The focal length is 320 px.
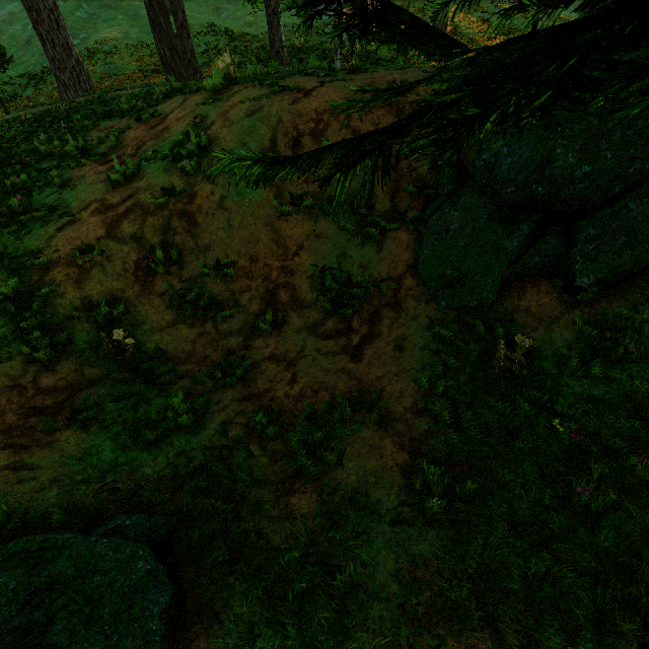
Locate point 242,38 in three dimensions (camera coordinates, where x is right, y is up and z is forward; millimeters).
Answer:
(-6643, 23312, 26406)

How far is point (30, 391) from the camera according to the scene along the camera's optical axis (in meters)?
5.31

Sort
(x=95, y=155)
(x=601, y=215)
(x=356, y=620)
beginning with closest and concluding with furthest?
(x=356, y=620) → (x=601, y=215) → (x=95, y=155)

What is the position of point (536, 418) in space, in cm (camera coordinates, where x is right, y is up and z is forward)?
(279, -123, 426)

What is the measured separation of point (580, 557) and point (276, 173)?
4180 millimetres

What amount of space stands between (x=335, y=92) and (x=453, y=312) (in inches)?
226

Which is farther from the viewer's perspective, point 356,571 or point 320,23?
point 320,23

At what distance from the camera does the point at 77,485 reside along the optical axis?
12.6 feet

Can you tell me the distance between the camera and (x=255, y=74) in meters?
11.0

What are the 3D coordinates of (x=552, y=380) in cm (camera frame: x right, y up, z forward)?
(319, -79, 455)

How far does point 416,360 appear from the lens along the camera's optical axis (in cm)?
538

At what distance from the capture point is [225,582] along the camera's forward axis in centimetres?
298

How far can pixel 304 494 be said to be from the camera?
366 centimetres

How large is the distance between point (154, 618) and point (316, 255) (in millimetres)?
5784

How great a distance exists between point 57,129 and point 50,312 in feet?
31.5

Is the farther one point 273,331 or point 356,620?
point 273,331

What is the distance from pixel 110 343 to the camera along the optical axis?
18.6ft

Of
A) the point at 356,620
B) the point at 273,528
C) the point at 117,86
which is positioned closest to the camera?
the point at 356,620

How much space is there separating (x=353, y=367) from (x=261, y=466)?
2.18 meters

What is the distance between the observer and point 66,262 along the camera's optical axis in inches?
249

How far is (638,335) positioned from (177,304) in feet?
24.9

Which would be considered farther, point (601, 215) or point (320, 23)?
point (320, 23)

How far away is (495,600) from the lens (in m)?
2.70
